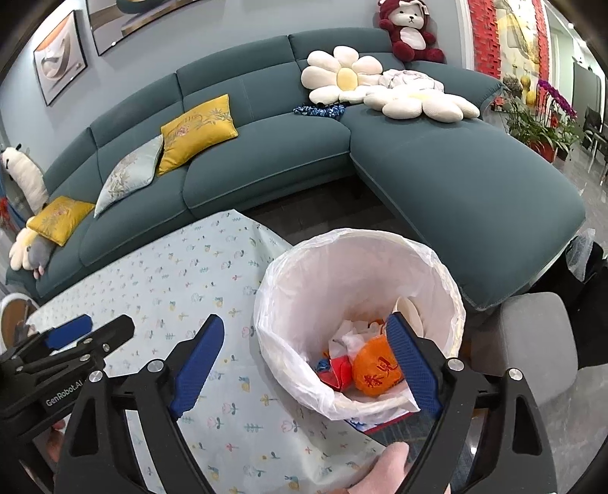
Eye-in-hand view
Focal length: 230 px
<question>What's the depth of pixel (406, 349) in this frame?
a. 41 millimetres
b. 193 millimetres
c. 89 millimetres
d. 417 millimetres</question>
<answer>c. 89 millimetres</answer>
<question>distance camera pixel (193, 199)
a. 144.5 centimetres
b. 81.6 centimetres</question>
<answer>b. 81.6 centimetres</answer>
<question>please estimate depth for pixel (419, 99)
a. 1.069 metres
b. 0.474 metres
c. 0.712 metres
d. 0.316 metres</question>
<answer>c. 0.712 metres</answer>
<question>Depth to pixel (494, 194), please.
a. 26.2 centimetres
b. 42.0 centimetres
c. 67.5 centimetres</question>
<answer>b. 42.0 centimetres</answer>
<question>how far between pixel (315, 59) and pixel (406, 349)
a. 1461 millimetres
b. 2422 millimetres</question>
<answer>a. 1461 millimetres</answer>
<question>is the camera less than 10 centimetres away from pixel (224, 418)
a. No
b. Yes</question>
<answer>a. No</answer>
